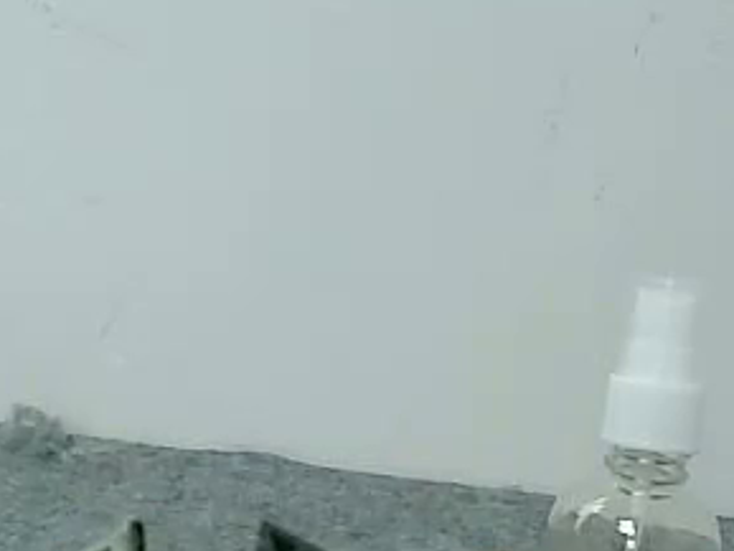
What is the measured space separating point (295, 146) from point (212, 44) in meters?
0.051

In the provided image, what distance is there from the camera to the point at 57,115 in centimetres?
46.9

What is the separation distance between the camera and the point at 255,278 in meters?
0.481

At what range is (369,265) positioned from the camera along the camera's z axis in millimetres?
474

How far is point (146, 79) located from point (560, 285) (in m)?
0.186

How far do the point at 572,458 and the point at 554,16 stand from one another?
18.1cm

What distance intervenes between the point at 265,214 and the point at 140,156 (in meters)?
0.057

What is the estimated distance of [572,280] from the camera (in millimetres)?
467

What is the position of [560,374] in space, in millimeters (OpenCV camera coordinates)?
(79, 41, 479)

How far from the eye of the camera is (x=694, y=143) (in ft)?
1.468

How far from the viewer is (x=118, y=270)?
1.596 ft

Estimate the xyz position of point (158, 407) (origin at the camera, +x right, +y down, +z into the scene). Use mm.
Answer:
(-93, 59, 503)

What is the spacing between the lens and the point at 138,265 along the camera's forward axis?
0.485m

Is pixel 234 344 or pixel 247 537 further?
pixel 234 344

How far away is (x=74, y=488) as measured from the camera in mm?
463

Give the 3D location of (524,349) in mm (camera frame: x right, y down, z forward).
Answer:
(65, 31, 478)

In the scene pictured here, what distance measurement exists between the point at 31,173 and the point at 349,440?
0.178m

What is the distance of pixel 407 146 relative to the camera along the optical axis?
0.458 meters

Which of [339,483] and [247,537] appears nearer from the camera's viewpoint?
[247,537]

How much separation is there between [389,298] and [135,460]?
0.132m
